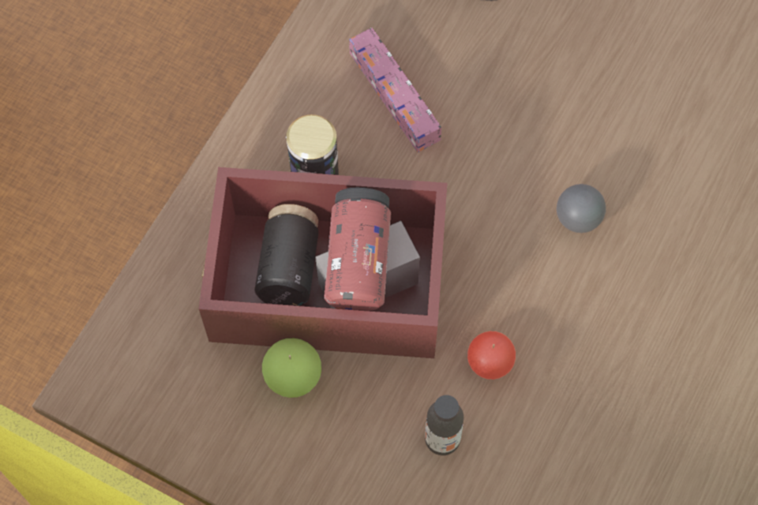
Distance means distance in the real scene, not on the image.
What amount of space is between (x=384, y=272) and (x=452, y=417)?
8.16 inches

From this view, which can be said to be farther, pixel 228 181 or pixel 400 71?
pixel 400 71

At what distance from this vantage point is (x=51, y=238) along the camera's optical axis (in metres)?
3.030

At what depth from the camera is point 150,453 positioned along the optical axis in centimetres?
190.7

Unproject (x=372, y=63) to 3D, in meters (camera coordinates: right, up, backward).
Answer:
(-0.009, 0.267, -2.093)

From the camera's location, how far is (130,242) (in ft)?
9.926

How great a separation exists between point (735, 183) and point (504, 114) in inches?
13.22

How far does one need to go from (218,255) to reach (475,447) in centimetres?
41.3

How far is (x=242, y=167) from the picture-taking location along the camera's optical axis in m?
2.072

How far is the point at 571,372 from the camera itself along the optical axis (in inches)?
76.73

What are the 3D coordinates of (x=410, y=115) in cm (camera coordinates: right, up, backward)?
(4.3, 19.0, -205.9)

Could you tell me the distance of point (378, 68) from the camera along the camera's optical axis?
2.090 m

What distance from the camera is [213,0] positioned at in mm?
3259

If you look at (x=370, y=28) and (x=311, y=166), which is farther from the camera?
(x=370, y=28)

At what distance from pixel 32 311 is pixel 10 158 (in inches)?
13.90

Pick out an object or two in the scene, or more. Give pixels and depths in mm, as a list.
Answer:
- can (313, 146): 1948 mm
- jar (287, 256): 1926 mm

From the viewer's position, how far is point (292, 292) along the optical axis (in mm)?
1922
